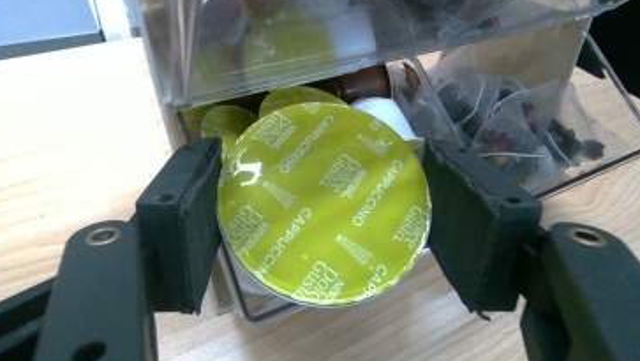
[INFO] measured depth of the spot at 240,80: 0.15 m.
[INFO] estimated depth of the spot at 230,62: 0.13 m.
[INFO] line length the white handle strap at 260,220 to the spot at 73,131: No white handle strap visible.
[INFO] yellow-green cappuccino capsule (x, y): 321,199
